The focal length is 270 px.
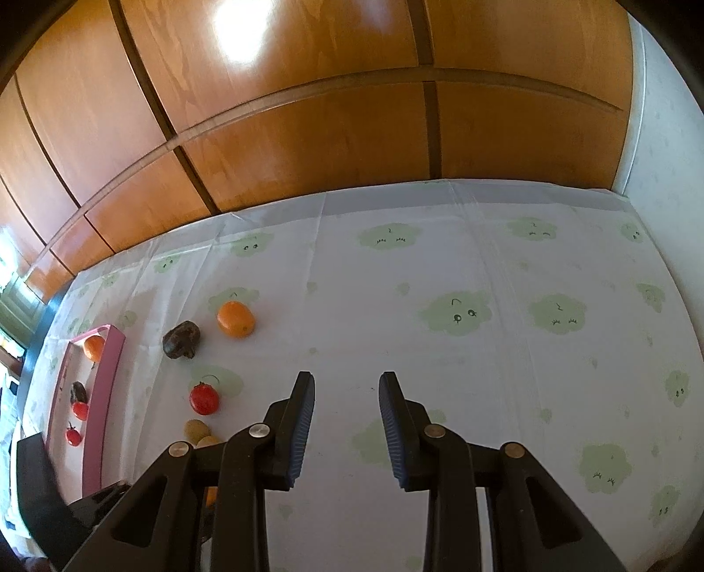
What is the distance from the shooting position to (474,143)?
0.301m

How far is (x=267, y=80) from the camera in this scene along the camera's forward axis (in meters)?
0.248

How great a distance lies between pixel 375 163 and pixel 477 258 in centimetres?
20.9

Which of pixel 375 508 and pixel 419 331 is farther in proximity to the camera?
pixel 419 331

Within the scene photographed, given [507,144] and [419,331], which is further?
[507,144]

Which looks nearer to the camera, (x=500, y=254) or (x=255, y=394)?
(x=255, y=394)

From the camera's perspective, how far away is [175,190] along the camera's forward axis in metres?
0.385

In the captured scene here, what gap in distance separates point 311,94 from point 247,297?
272mm

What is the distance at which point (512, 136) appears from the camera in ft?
0.905

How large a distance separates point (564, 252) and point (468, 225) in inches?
4.88

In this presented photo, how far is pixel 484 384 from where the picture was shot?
0.599ft

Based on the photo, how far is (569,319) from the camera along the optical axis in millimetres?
191

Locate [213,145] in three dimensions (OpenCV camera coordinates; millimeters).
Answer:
(-205, -249, 324)

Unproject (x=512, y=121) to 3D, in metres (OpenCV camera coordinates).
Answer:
(0.231, -0.259, 0.257)

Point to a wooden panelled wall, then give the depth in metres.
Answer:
(308, 123), 0.305 metres

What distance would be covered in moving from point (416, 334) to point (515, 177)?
325 millimetres

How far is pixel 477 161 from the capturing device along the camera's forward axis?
324mm

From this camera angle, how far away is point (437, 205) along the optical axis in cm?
30.8
